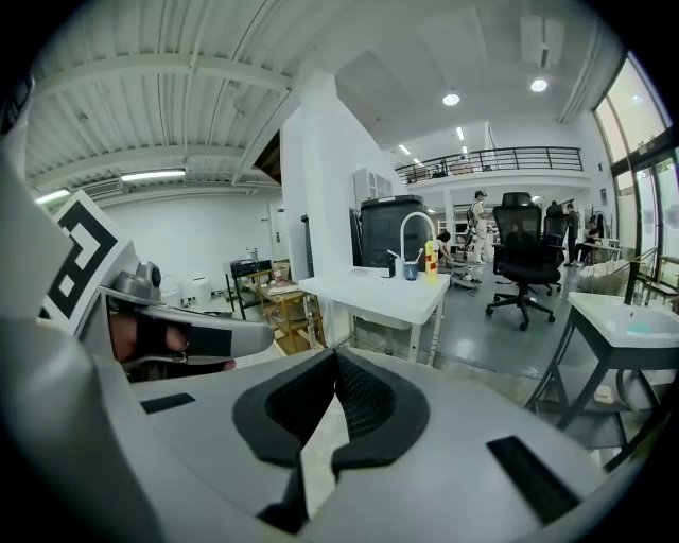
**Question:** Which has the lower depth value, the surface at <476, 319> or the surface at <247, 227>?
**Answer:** the surface at <476, 319>

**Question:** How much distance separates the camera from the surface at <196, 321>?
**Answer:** approx. 0.08 m

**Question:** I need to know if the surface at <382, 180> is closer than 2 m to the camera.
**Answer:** no

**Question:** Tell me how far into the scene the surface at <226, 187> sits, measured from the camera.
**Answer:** approx. 3.24 m

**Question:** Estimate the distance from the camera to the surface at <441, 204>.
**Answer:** approx. 4.76 m

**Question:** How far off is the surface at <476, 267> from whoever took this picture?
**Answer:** approx. 2.55 m

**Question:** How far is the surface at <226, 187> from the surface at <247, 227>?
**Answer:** approx. 1.17 m

